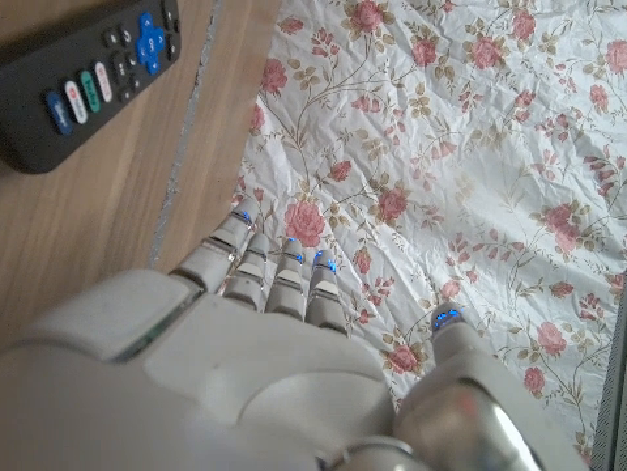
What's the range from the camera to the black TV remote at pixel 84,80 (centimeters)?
approximately 12.4 cm
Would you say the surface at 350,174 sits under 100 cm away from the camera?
yes
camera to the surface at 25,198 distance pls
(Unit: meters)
approximately 0.132 m
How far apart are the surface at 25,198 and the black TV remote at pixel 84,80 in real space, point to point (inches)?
approximately 2.2 in
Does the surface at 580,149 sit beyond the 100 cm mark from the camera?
no
